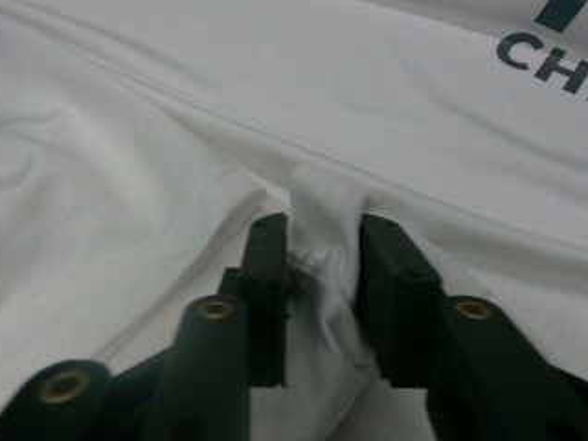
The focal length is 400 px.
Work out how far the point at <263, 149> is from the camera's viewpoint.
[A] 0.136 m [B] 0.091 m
A
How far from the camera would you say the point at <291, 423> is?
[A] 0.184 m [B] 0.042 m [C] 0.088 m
C
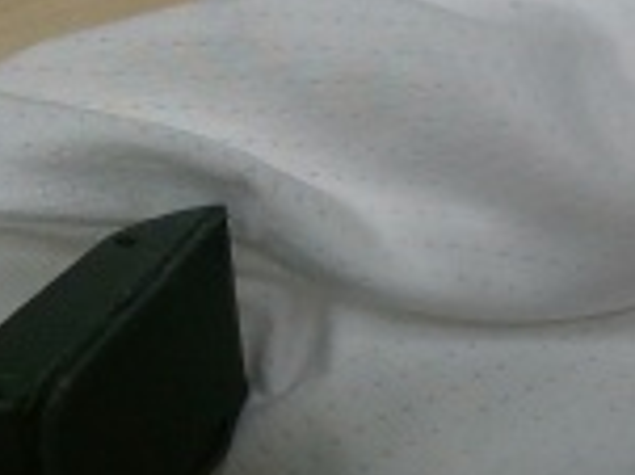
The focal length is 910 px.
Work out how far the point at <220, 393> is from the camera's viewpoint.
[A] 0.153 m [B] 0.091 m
B
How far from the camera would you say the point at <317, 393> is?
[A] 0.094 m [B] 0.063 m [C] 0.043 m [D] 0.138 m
A
